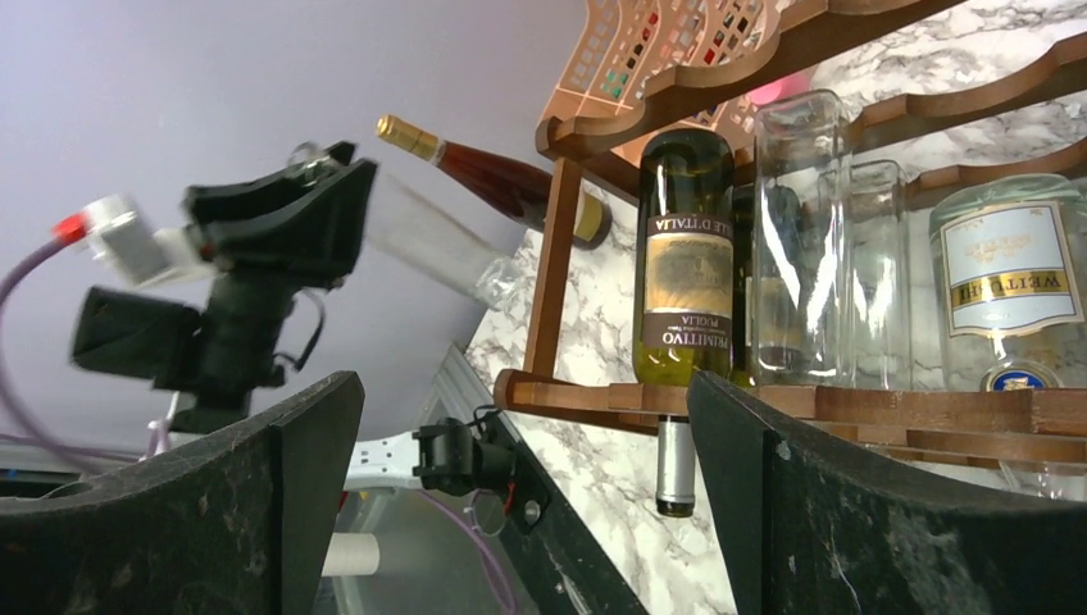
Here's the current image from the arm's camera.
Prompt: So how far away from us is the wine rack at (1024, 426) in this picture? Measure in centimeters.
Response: 18.3

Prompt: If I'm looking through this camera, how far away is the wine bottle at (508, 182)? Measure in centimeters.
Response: 66.7

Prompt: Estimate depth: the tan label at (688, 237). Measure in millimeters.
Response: 407

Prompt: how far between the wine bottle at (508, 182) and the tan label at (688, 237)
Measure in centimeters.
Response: 31.7

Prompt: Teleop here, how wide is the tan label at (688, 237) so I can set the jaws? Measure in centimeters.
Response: 6.4

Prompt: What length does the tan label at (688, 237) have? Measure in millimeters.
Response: 98

